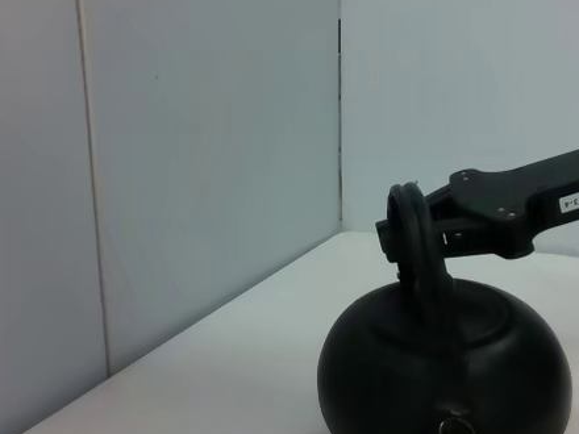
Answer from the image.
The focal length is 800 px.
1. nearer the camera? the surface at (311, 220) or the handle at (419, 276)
handle at (419, 276)
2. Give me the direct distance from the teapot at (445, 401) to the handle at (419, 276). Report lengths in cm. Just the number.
6
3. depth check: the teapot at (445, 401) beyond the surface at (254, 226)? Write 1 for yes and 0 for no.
0
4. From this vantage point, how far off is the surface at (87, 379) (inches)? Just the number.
22
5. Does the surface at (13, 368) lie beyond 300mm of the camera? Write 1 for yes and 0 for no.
1
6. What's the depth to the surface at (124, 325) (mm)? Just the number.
600
